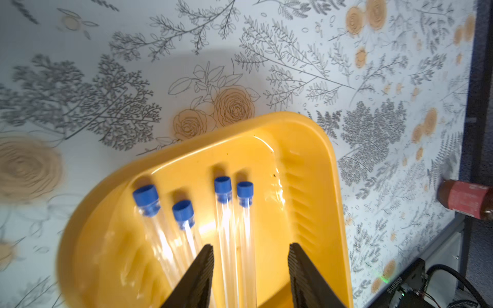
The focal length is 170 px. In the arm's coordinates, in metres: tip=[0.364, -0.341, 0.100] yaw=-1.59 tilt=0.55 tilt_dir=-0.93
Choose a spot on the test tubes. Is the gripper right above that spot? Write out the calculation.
Test tubes: pixel (223, 213)
Going straight down, the gripper lands at: (215, 201)
Error right in the image ≈ 0.007 m
Error up in the image ≈ -0.015 m
Image right, in the arm's axes = (cos(yaw), sin(yaw)) = (cos(-1.59), sin(-1.59)) = (-0.019, -1.000)
Image up, in the arm's axes = (-sin(yaw), cos(yaw)) = (1.000, -0.019)
Move = error right × image right + error up × image up = 0.007 × (-0.019, -1.000) + (-0.015) × (1.000, -0.019) = (-0.015, -0.007) m
Goal = tip + move = (0.364, -0.341) + (-0.015, -0.007) = (0.349, -0.348) m
Distance to move = √((-0.015)² + (-0.007)²) = 0.017 m
Lined up (within 0.02 m)? 0.017 < 0.02, so yes
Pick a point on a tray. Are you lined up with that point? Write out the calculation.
Tray: pixel (301, 192)
Going straight down, the gripper lands at: (215, 201)
Error right in the image ≈ 0.079 m
Error up in the image ≈ 0.004 m
Image right, in the arm's axes = (cos(yaw), sin(yaw)) = (cos(-1.59), sin(-1.59)) = (-0.019, -1.000)
Image up, in the arm's axes = (-sin(yaw), cos(yaw)) = (1.000, -0.019)
Move = error right × image right + error up × image up = 0.079 × (-0.019, -1.000) + 0.004 × (1.000, -0.019) = (0.002, -0.079) m
Goal = tip + move = (0.364, -0.341) + (0.002, -0.079) = (0.366, -0.420) m
Distance to move = √(0.002² + (-0.079)²) = 0.079 m
Lined up (within 0.02 m)? 0.079 ≥ 0.02, so no
